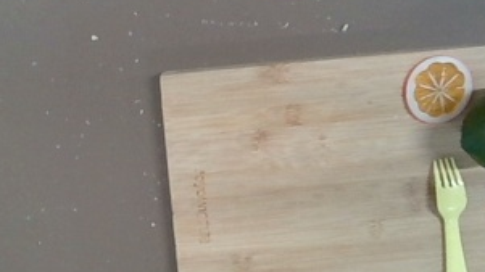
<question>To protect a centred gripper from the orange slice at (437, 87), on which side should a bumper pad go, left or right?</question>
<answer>right</answer>
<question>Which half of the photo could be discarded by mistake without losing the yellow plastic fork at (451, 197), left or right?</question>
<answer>left</answer>
